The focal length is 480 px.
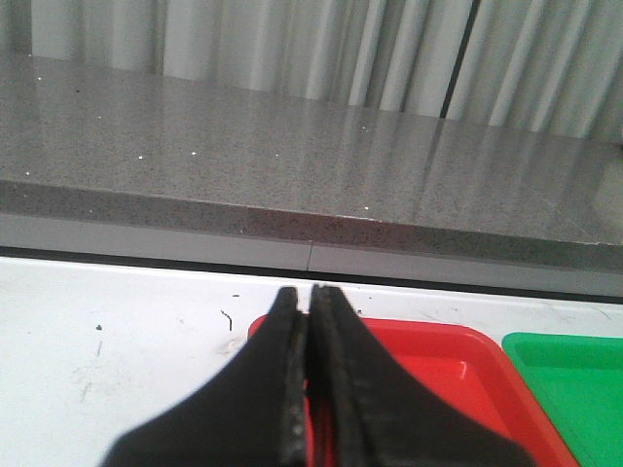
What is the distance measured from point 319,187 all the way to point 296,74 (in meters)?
0.599

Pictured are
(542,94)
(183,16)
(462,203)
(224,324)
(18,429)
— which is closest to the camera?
(18,429)

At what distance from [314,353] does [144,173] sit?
1.764 feet

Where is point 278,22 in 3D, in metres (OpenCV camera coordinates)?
(-0.077, -0.435, 1.103)

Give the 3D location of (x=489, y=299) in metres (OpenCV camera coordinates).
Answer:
(0.238, 0.118, 0.647)

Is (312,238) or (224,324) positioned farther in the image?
(312,238)

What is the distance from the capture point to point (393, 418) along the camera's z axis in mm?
67

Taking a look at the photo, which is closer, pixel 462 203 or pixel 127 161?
pixel 127 161

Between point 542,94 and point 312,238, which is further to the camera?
point 542,94

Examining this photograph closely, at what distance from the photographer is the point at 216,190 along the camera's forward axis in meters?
0.584

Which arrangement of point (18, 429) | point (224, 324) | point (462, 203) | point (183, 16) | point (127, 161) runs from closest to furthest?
point (18, 429)
point (224, 324)
point (127, 161)
point (462, 203)
point (183, 16)

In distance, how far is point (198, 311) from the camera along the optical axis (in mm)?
520

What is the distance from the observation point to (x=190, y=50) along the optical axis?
1.096 meters

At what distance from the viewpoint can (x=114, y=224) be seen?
1.823 feet

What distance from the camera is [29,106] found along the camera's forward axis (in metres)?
0.749

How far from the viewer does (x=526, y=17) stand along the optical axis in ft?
3.735

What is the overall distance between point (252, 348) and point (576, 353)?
551mm

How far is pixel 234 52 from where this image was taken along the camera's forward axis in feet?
3.725

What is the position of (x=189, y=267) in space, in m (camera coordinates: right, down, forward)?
(-0.153, 0.069, 0.596)

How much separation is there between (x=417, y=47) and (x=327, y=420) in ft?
3.920

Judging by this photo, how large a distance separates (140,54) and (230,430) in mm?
1188

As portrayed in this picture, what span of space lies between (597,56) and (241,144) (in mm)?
989

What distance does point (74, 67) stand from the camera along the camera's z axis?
1.036m
